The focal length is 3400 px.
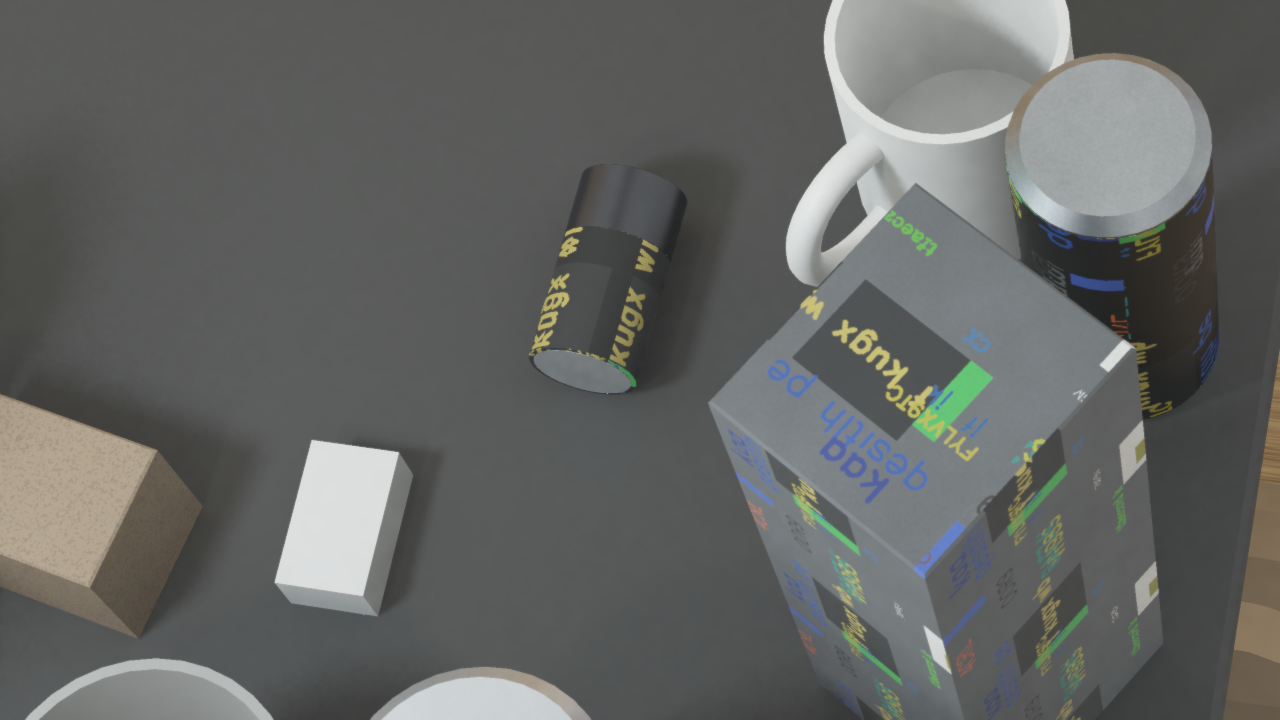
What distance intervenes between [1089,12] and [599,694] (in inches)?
10.18

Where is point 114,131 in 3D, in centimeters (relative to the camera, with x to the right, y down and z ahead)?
(-16.7, -7.3, 108.3)

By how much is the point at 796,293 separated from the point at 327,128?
16.2cm

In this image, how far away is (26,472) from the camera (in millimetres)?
987

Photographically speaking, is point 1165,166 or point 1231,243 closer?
point 1165,166

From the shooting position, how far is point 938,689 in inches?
33.20

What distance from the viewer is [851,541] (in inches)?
30.74

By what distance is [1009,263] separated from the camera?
77.9 centimetres

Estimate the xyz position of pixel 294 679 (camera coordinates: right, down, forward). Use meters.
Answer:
(-0.101, 0.094, 0.999)

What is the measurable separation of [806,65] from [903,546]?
32.2cm

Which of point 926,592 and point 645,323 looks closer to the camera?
point 926,592

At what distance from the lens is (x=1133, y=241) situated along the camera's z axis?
87.1cm

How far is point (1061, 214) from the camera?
0.870 metres

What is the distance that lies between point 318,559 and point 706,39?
0.676ft

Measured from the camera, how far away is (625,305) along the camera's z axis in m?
0.996

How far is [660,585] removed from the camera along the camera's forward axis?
39.01 inches

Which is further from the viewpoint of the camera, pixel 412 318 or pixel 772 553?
pixel 412 318
